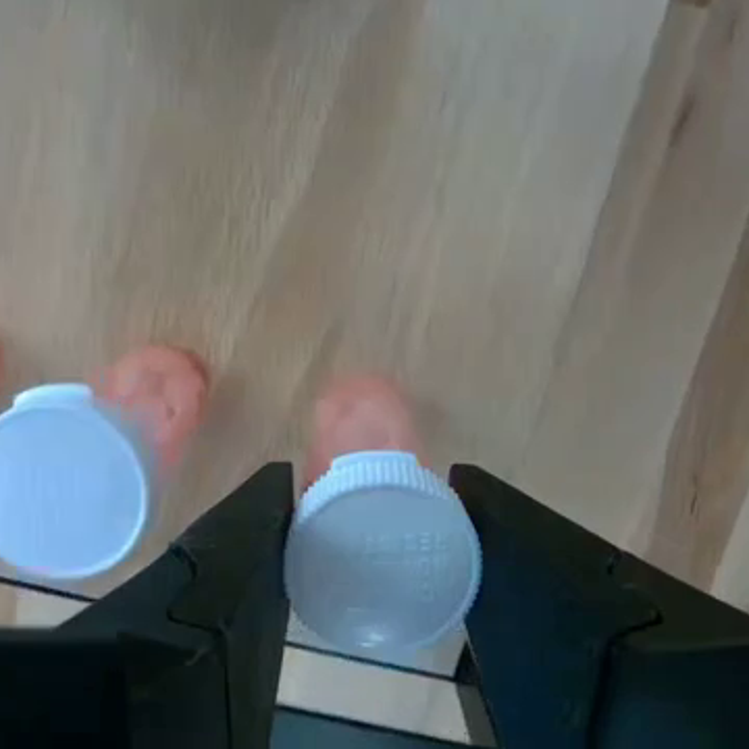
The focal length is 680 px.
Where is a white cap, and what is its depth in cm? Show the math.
Location: (383, 554)
Edges: (382, 452), (382, 650)
Span in pixels = 650 - 452 = 198 px
Actual span ≈ 2.5 cm
Distance from the camera = focal length · actual span / span in pixels = 680 · 2.5 / 198 = 8.6 cm
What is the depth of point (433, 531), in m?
0.084
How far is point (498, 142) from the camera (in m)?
0.136
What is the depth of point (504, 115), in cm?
13.5
